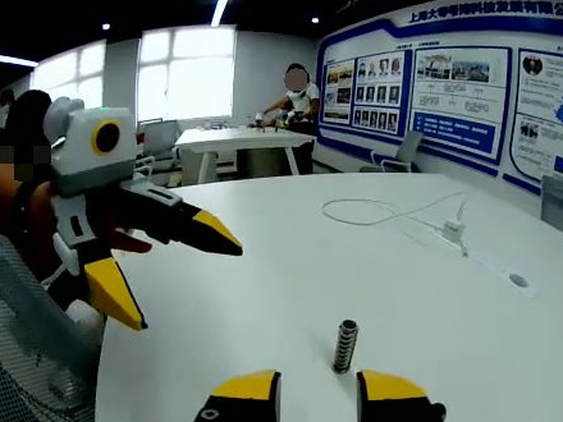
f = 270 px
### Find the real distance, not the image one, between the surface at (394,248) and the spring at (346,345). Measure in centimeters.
Roughly 27.2 cm.

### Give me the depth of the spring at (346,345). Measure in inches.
Roughly 7.7 in.

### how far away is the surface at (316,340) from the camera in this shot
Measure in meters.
Roughly 0.243 m.

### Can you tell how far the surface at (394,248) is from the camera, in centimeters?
Roughly 42.4 cm.

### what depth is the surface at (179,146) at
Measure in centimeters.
Roughly 201.4 cm.

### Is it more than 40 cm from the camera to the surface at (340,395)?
No.

